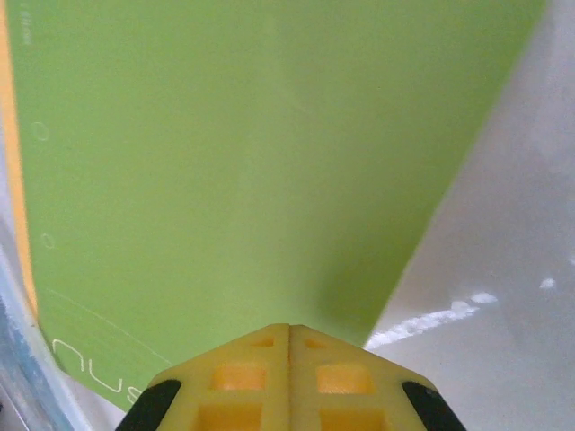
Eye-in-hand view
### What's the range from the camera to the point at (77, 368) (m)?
About 0.180 metres from the camera.

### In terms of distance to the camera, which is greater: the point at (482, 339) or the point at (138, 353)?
The point at (138, 353) is further.

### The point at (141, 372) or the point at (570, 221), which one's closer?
The point at (570, 221) is closer.

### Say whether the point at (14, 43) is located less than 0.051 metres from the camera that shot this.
no

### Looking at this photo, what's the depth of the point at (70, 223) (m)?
Estimated at 0.136 metres.

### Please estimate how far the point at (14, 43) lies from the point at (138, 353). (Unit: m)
They're about 0.124 metres apart.

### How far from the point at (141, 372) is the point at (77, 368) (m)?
0.050 metres

